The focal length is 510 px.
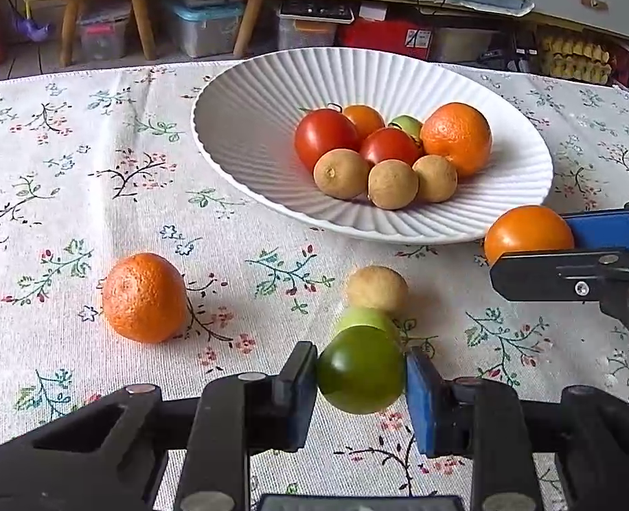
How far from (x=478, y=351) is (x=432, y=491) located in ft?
0.242

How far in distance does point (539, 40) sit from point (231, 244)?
1450 millimetres

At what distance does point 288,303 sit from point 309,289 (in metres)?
0.013

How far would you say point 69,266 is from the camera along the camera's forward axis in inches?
9.16

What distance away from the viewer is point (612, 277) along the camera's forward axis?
13.6 cm

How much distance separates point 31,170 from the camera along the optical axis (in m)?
0.282

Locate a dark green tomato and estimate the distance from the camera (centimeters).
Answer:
[360,368], 14.9 centimeters

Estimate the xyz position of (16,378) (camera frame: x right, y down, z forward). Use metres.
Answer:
(-0.125, 0.052, 0.183)

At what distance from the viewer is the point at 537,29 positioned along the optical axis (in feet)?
4.375

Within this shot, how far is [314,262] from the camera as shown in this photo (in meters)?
0.253

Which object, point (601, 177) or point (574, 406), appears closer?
point (574, 406)

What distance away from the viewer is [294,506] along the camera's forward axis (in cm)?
5.9

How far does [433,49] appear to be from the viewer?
129.4cm

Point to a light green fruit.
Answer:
(365, 316)

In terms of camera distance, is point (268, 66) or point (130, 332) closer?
point (130, 332)

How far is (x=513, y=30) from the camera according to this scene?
125.7 cm

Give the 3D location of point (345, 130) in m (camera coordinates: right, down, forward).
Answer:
(0.017, -0.069, 0.276)

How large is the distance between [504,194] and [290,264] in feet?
0.386

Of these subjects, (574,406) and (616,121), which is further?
(616,121)

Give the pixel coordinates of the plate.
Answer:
[238, 126]

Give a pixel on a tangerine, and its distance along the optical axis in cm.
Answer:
(143,298), 19.2 cm
